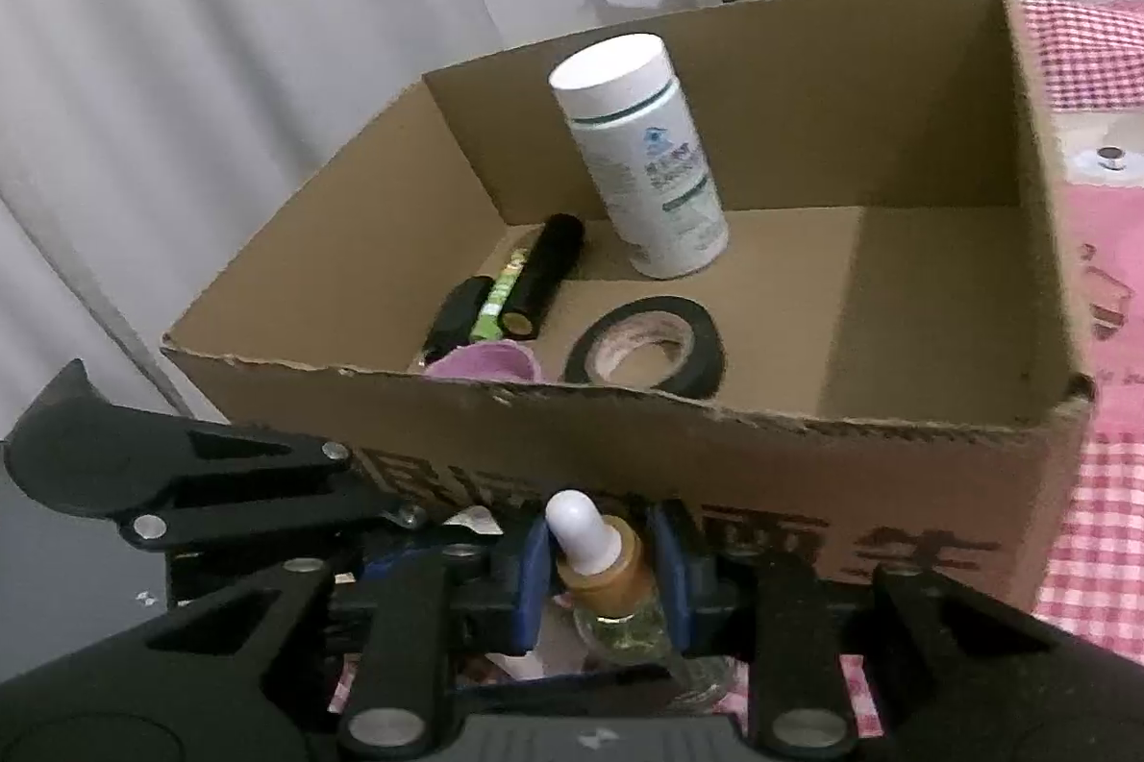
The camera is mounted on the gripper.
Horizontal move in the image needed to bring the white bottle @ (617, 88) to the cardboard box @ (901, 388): right.
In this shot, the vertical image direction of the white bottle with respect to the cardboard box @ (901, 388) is up.
